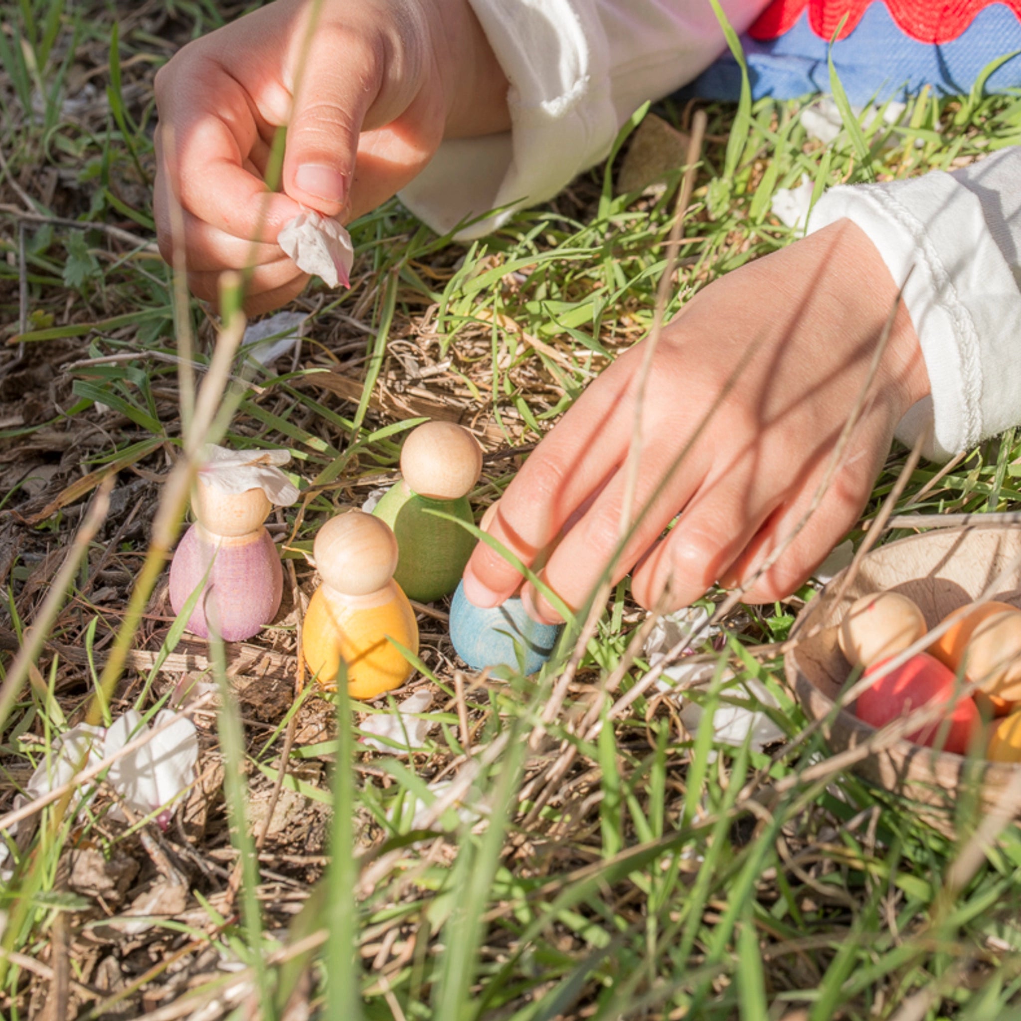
larger of pair the petal on doll's head at [248, 472] and the green wooden peg doll at [426, 491]: the green wooden peg doll
the white flower petal at [151, 761] grip opening: 0.02 metres
the wooden peg doll at [358, 608] long side: 0.04 metres
the white flower petal at [151, 761]–the petal on doll's head at [248, 472] distance: 0.07 metres
the small stone at [651, 155] real width: 0.02 metres
